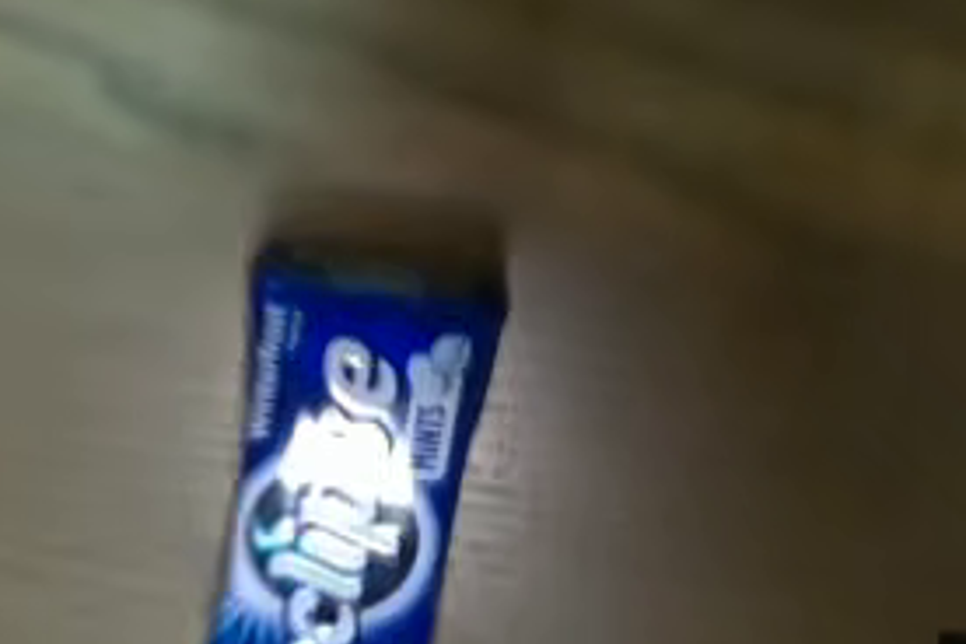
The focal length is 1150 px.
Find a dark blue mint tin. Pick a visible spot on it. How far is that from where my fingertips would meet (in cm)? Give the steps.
Where the fingertips would meet: at (403, 632), depth ≈ 9.9 cm
Dark blue mint tin: at (372, 327), depth ≈ 16.5 cm
Ahead = object depth - fingertip depth = 16.5 - 9.9 = 6.6 cm
Right of the fingertips ≈ -0.4 cm
Down from the fingertips ≈ -2.4 cm
Distance = √(ahead² + right² + down²) = √(6.6² + (-0.4)² + (-2.4)²) = 7.0 cm
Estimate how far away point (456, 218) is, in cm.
18.5
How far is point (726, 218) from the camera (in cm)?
18.5
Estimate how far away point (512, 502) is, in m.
0.197
